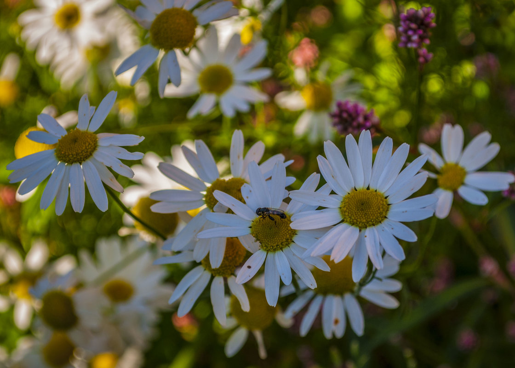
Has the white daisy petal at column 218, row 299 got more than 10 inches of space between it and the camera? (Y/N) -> N.
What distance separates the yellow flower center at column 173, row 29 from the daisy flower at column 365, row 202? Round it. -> 4 inches.
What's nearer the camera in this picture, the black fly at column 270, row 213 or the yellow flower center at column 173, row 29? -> The black fly.
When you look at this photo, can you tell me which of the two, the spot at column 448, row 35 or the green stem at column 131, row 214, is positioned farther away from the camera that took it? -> The spot at column 448, row 35.
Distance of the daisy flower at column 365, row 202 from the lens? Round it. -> 7 inches.
